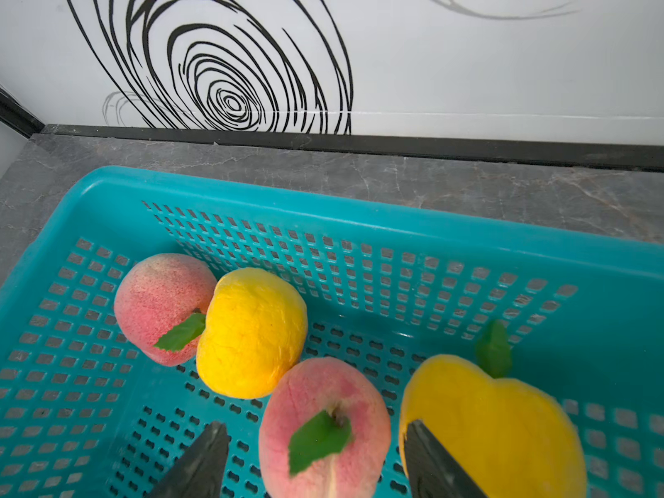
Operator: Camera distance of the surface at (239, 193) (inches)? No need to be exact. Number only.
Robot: 6
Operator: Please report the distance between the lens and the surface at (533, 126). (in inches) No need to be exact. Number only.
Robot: 10
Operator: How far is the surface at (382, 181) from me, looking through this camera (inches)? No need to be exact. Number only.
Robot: 10
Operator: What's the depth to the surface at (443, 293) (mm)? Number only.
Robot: 156
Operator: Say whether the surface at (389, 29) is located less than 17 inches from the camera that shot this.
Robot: yes
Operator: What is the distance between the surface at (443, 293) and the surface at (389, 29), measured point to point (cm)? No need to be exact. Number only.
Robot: 20
